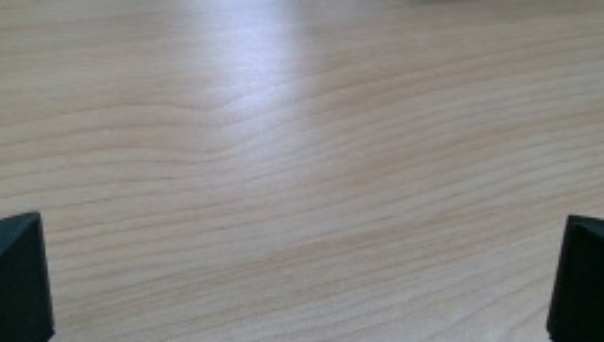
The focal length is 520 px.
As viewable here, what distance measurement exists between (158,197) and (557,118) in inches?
5.92

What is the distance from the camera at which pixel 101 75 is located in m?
0.21

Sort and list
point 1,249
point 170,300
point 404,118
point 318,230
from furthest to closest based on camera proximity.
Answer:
point 404,118 → point 318,230 → point 170,300 → point 1,249

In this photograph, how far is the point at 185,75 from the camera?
0.21m

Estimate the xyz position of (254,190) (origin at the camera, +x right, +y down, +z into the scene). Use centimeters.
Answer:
(-1.6, 0.6, 17.0)

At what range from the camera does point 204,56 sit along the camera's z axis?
0.23 metres

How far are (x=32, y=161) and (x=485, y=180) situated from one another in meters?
0.15

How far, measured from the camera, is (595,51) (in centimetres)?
24.2

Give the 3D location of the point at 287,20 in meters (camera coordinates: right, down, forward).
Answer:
(-0.008, -0.072, 0.252)

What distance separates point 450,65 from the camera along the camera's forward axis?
0.23 meters

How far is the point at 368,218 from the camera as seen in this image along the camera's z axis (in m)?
0.16

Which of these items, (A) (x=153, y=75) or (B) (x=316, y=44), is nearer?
(A) (x=153, y=75)

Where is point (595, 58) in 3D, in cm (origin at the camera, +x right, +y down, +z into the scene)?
(12.5, -4.8, 23.8)

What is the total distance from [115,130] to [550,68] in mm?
181

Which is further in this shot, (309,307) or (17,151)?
(17,151)

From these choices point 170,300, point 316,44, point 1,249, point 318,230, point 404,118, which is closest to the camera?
point 1,249

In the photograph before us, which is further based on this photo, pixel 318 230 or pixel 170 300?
pixel 318 230

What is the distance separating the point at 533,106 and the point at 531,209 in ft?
0.19

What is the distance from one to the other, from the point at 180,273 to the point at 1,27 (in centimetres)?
17.3

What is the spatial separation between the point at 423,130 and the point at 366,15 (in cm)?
8.8

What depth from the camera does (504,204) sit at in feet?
0.56

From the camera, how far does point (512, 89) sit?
218 mm

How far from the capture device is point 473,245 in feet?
0.52
